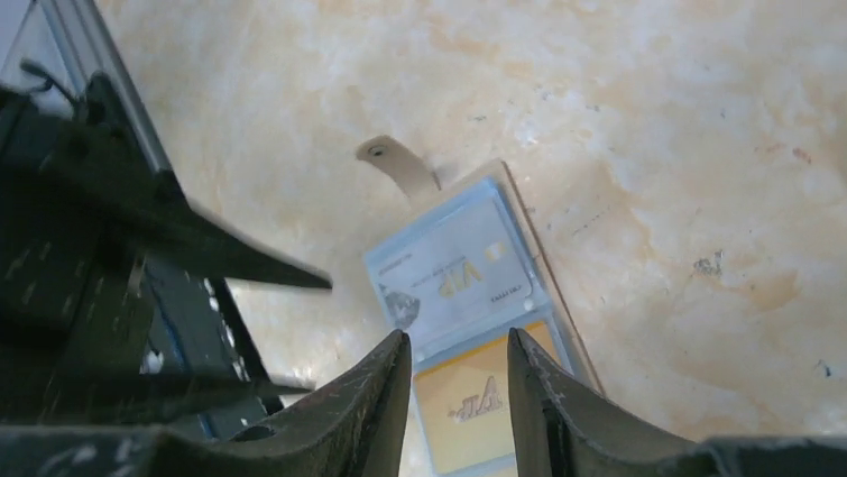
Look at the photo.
Measure the sideways offset of the silver card located at [456, 275] from the jaws. 4mm to the left
What's the sideways correction so the jaws line up with the gold card located at [472, 410]? 5mm to the right
how far is the silver card located at [456, 275] in front of gripper along the direction its pointing About 85mm
